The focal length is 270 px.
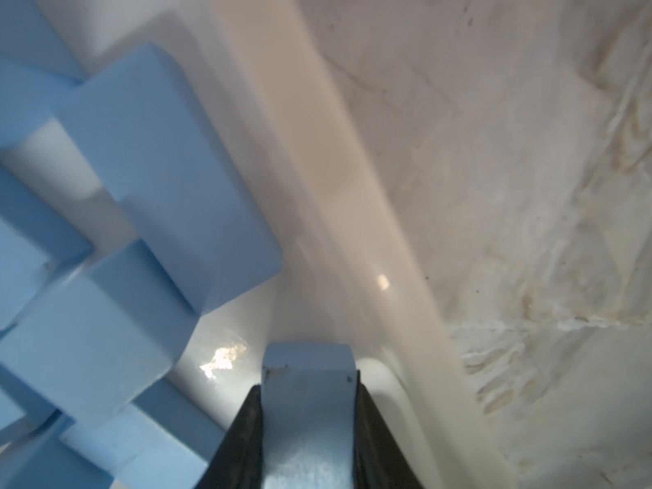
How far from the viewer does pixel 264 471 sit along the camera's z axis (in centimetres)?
8.0

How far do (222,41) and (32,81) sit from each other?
0.044 m

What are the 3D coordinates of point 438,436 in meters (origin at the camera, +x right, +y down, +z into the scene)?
(0.050, 0.081, 0.128)

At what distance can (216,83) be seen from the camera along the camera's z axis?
0.247 ft

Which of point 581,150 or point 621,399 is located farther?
point 621,399

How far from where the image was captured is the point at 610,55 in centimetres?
9.1

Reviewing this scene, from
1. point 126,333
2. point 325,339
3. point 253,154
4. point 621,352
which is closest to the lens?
point 126,333

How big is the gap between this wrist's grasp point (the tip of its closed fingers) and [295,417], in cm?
1.6

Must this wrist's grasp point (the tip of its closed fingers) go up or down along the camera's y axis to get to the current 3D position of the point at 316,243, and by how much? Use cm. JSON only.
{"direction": "up", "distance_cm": 5.0}

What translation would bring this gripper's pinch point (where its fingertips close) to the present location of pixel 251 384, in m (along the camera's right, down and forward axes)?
(-0.024, 0.001, 0.011)

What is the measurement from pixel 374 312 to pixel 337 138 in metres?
0.059

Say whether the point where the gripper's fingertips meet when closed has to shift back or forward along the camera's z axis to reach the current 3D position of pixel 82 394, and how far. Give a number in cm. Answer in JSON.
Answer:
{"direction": "back", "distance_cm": 3.2}

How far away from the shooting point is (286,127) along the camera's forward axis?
8.1cm

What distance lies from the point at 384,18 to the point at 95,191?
0.315 ft

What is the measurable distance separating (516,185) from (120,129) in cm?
11.9

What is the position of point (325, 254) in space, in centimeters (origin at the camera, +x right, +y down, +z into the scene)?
(-0.1, 0.3, 9.4)

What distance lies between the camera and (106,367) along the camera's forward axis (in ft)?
0.204

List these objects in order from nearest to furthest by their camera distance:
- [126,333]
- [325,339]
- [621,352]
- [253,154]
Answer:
[126,333] < [253,154] < [325,339] < [621,352]

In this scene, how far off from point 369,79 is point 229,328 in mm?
89

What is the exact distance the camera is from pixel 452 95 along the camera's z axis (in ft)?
0.284

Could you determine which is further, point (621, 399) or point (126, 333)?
point (621, 399)

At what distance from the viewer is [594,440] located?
144 millimetres

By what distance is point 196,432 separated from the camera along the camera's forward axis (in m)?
0.099

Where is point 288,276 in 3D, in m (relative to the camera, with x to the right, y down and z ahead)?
(-0.013, 0.010, 0.094)

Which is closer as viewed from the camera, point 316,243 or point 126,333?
point 126,333

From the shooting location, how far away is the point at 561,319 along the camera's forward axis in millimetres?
119

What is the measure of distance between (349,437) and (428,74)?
4.08 inches
